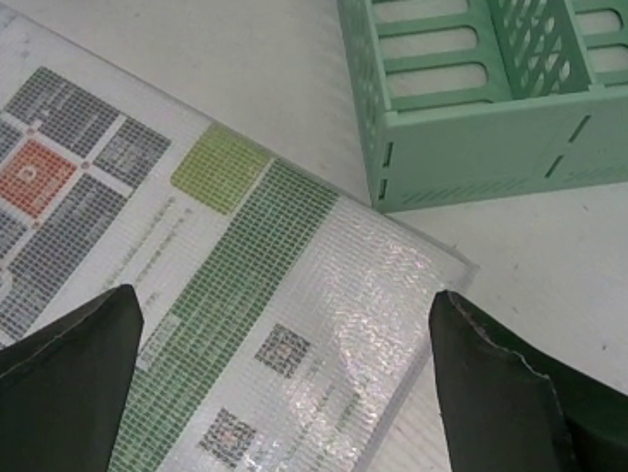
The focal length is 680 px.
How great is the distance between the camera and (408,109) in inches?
13.82

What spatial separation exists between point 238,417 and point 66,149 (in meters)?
0.17

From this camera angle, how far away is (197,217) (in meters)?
0.33

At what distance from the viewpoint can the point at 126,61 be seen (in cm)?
36.9

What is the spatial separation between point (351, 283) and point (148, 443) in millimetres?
116

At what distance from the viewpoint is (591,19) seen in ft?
1.20

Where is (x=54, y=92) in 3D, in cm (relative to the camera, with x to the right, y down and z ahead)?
(-14.0, -7.7, 36.0)

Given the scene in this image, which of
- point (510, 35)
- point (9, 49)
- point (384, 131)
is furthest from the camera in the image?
point (9, 49)

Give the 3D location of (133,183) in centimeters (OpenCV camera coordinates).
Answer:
(-9.1, -2.7, 34.1)

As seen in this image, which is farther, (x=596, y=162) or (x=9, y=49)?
(x=9, y=49)

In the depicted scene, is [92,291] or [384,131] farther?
[92,291]

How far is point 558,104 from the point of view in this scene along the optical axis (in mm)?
253

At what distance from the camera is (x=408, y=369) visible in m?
0.30

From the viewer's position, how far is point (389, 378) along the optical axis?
0.30 metres

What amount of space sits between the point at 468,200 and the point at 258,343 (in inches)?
4.87

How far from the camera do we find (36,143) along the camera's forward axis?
35.0 centimetres

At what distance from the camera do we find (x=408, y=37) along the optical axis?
36.8 centimetres

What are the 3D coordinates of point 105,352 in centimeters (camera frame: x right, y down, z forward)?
(-4.0, 2.2, 12.8)

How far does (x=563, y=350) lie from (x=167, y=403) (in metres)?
0.18

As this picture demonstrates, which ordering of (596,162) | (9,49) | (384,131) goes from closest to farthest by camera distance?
(384,131) < (596,162) < (9,49)

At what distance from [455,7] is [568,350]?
0.20 metres

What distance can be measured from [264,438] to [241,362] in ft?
0.12

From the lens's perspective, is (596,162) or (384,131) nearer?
(384,131)
